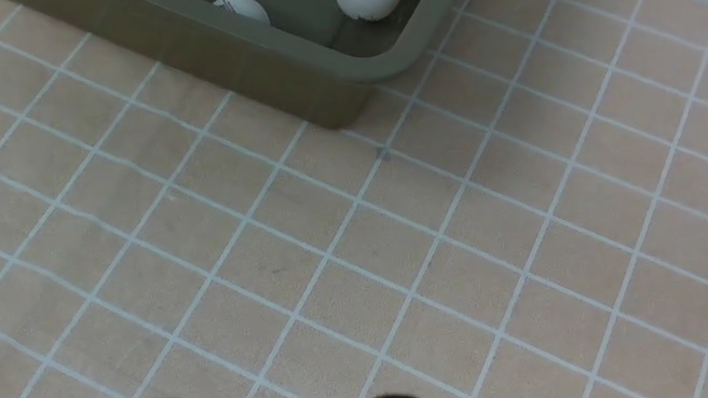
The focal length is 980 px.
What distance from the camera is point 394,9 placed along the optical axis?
0.611 metres

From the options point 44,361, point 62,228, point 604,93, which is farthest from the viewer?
point 604,93

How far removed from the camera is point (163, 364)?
47.6cm

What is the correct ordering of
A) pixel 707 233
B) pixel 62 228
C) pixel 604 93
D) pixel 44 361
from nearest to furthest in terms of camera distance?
pixel 44 361 → pixel 62 228 → pixel 707 233 → pixel 604 93

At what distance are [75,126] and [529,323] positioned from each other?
0.272m

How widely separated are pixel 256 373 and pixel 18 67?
239 mm

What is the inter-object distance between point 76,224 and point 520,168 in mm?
248

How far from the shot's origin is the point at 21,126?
21.41 inches

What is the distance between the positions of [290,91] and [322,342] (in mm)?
139

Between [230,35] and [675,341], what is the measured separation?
271 mm

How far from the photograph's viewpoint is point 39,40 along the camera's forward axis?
0.578m

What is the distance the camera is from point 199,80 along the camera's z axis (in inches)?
22.54

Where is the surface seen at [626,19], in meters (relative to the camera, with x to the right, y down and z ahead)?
(0.167, -0.111, 0.632)

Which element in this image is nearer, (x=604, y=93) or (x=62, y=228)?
(x=62, y=228)

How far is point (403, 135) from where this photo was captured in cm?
56.6

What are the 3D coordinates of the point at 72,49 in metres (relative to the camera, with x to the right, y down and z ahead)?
(-0.168, -0.090, 0.576)

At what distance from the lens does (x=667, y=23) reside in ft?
2.076

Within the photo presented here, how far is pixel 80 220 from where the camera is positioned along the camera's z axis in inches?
20.28

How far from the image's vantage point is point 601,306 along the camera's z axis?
0.521 m

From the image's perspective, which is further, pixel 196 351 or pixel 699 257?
pixel 699 257

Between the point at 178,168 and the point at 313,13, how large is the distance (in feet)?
0.453

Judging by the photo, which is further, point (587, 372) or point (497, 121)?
point (497, 121)

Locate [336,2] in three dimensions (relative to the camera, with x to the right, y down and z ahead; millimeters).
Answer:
(-11, -122, 611)
